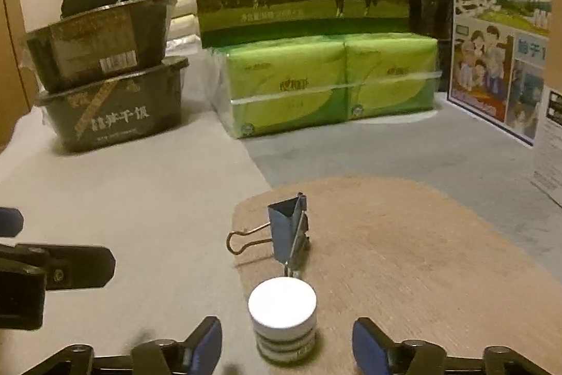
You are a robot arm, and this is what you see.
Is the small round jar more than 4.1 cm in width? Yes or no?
no
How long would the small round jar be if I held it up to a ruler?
It's about 4.2 cm long.
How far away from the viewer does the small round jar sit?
The depth is 17.0 cm.
